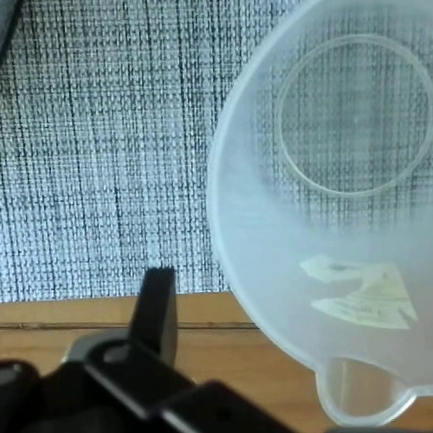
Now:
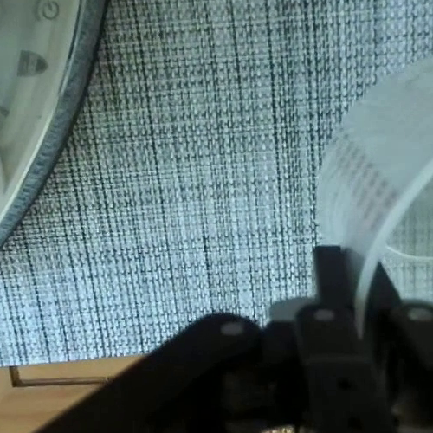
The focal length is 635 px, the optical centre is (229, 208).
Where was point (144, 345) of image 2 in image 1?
[56, 291]
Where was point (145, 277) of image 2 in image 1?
[60, 225]
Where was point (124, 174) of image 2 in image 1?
[42, 124]
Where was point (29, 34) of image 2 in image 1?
out of view
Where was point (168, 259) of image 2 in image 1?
[81, 208]
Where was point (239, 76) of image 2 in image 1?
[150, 38]
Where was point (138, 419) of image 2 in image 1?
on the gripper
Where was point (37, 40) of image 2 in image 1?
out of view
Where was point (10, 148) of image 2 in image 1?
out of view
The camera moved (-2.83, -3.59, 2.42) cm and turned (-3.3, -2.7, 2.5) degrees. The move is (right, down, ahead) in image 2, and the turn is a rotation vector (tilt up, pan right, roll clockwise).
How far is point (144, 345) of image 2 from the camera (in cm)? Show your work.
Match in image 1: (56, 291)
Lens distortion: small
Corrected for the turn = (56, 291) rotated by (3.3, 2.7, -2.5) degrees = (92, 260)
Parallax in y = 260 − 345 = -85 px
Pixels from centre = 260 − 208 = 52 px
Depth = (focal length × move down − pixels from centre × move ahead) ÷ parallax = (635 × (-3.59) − 52 × 2.42) ÷ (-85) = (-2279.65 − 125.84) ÷ (-85) = -2405.49 ÷ (-85) = 28.3 cm
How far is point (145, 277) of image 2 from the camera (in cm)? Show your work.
Match in image 1: (60, 225)
Lens distortion: small
Corrected for the turn = (60, 225) rotated by (3.3, 2.7, -2.5) degrees = (92, 195)
Parallax in y = 195 − 277 = -82 px
Pixels from centre = 195 − 208 = -13 px
Depth = (focal length × move down − pixels from centre × move ahead) ÷ parallax = (635 × (-3.59) − (-13) × 2.42) ÷ (-82) = (-2279.65 − (-31.46)) ÷ (-82) = -2248.19 ÷ (-82) = 27.4 cm
